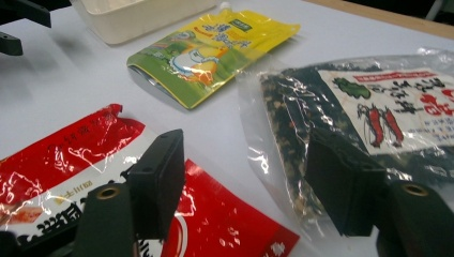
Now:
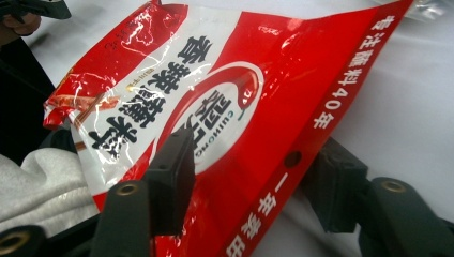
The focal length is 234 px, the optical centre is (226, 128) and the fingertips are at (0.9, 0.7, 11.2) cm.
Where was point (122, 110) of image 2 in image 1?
[41, 228]
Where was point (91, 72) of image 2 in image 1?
[21, 173]
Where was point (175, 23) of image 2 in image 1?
[128, 136]
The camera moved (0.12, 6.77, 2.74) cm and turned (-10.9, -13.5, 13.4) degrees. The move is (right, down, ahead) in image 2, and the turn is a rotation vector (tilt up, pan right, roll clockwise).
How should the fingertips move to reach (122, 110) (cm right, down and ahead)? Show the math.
Same point in image 1: (41, 228)
Lens distortion: small
With the camera's turn undone = (41, 228) rotated by (10.9, 13.5, -13.4) degrees = (143, 197)
Parallax in y = 197 − 110 = 87 px
Pixels from centre = 197 − 128 = 69 px
Depth = (focal length × move down − pixels from centre × move ahead) / parallax = (234 × 6.77 − 69 × 2.74) / 87 = (1584.18 − 189.06) / 87 = 1395.12 / 87 = 16.0 cm
Right of the camera = (x − centre x) × depth / focal length = (122 − 226) × 16.0 / 234 = -7.1 cm
Down from the camera = (y − centre y) × depth / focal length = (110 − 128) × 16.0 / 234 = -1.2 cm
From the fingertips = (right, down, depth) − fingertips = (-7.1, -1.2, 16.0) − (0.9, 0.7, 11.2) = (-8.0, -1.9, 4.8) cm
Between the fingers? no
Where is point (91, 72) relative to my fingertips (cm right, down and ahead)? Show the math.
Same point in image 1: (21, 173)
Lens distortion: small
With the camera's turn undone = (21, 173) rotated by (10.9, 13.5, -13.4) degrees = (115, 157)
Parallax in y = 157 − 72 = 85 px
Pixels from centre = 157 − 128 = 29 px
Depth = (focal length × move down − pixels from centre × move ahead) / parallax = (234 × 6.77 − 29 × 2.74) / 85 = (1584.18 − 79.46) / 85 = 1504.72 / 85 = 17.7 cm
Right of the camera ≈ -10.4 cm
Down from the camera ≈ -4.3 cm
From the fingertips = (right, down, depth) − fingertips = (-10.4, -4.3, 17.7) − (0.9, 0.7, 11.2) = (-11.3, -5.0, 6.5) cm
Between the fingers? no
